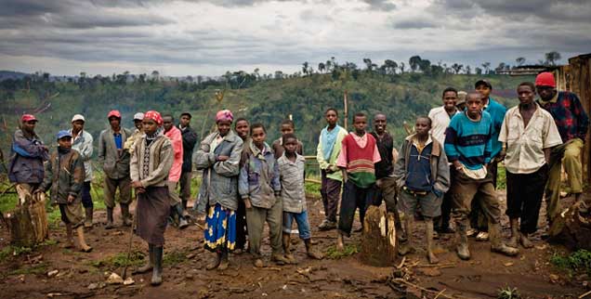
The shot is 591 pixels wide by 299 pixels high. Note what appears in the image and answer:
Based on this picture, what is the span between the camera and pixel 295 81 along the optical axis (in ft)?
195

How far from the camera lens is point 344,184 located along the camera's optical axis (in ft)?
19.1

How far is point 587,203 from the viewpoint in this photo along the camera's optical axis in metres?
5.54

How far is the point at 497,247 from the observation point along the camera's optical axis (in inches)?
213

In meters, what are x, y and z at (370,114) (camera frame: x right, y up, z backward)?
(7.10, 3.31, -42.91)

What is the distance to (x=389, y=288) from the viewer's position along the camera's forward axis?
4738 mm

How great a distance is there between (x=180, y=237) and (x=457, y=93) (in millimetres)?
4506

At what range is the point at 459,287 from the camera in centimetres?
473

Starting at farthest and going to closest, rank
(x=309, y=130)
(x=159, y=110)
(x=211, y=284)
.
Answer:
1. (x=159, y=110)
2. (x=309, y=130)
3. (x=211, y=284)

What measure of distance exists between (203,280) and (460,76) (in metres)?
58.8

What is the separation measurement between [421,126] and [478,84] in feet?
3.90

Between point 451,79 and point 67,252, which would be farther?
point 451,79

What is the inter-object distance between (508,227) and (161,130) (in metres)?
5.00

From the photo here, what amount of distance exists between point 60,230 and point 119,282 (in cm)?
307

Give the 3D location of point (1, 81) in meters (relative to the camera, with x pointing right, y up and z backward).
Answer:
(-26.77, 6.22, -41.16)

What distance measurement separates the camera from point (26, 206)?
6.21 meters

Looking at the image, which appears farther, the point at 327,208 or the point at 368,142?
the point at 327,208

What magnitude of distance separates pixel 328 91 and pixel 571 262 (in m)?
44.7

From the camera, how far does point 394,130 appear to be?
41.4 metres

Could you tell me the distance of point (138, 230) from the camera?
4988 mm

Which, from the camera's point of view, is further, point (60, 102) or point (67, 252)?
point (60, 102)

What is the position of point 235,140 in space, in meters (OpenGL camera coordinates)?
(-0.68, 0.10, -5.13)

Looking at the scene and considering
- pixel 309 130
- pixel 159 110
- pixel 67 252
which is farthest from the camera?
pixel 159 110
